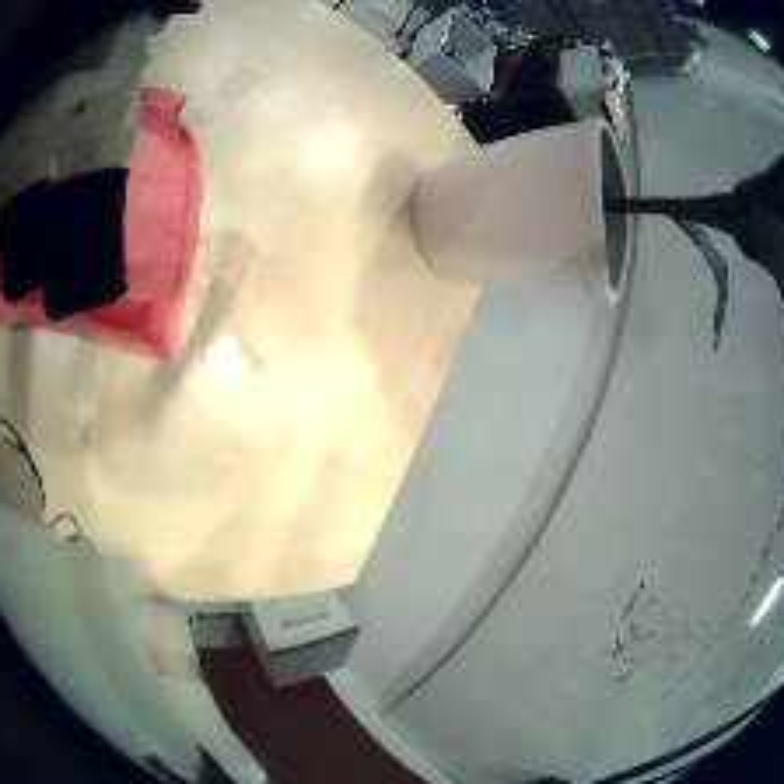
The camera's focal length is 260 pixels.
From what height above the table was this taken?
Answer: 26.0 cm.
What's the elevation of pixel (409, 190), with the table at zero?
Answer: 0.0 cm.
